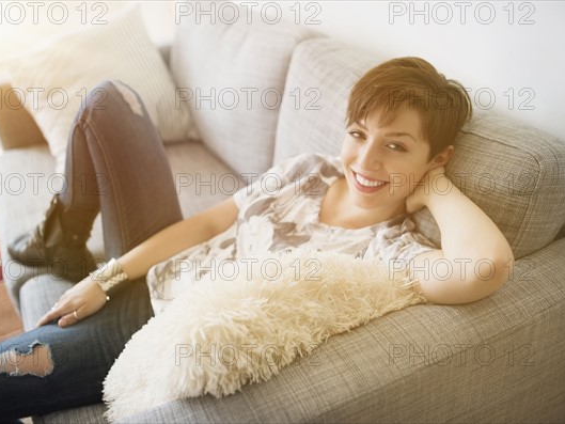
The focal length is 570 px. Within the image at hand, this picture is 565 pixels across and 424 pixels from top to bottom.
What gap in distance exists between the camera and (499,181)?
40.7 inches

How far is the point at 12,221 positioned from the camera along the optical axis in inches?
65.9

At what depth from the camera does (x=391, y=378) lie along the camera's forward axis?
86cm

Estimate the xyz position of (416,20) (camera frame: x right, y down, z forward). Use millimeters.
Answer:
(343, -492, 1476)

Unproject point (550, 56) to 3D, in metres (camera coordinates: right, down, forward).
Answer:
(0.55, -0.32, 1.18)

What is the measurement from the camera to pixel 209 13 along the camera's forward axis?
6.56ft

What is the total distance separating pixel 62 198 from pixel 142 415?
799 millimetres

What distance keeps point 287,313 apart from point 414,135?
439 mm

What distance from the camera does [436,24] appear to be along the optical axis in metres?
1.42

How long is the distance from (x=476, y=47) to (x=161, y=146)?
0.79 m

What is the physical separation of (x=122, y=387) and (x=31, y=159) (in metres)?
1.26

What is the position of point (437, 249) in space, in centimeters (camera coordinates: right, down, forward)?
(29, 7, 107)

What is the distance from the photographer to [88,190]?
1406mm

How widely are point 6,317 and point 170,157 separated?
2.52ft

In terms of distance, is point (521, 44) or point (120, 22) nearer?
point (521, 44)

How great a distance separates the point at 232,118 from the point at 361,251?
2.74 feet

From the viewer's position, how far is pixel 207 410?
81 cm

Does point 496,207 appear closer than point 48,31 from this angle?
Yes

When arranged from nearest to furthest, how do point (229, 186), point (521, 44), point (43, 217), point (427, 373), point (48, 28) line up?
point (427, 373), point (521, 44), point (43, 217), point (229, 186), point (48, 28)

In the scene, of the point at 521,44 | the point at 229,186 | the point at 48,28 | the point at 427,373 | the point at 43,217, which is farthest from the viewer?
the point at 48,28

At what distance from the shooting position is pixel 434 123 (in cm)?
109

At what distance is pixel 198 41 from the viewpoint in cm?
202
